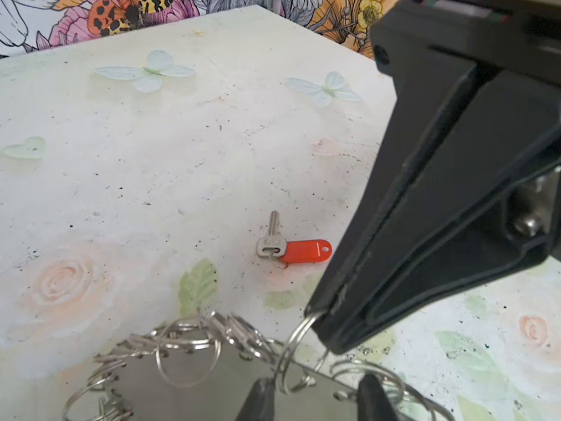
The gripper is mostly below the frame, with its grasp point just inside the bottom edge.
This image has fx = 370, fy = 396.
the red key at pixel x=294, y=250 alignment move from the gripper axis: Left 1.7 cm and down 10.2 cm.
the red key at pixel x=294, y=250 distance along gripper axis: 20.2 cm.
